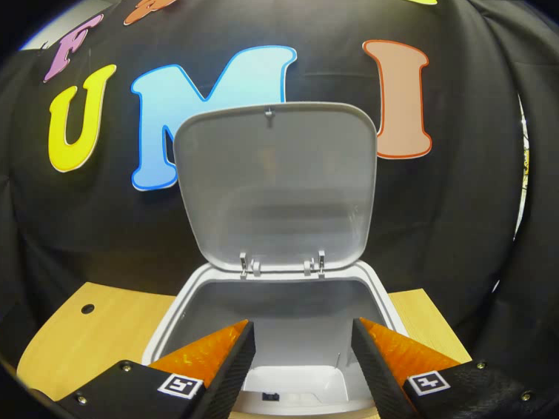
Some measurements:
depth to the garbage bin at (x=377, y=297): 19.2 centimeters
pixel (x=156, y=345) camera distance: 14.4 centimeters
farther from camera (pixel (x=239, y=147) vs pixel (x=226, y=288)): pixel (x=226, y=288)
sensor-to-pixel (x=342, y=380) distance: 29.5 centimeters
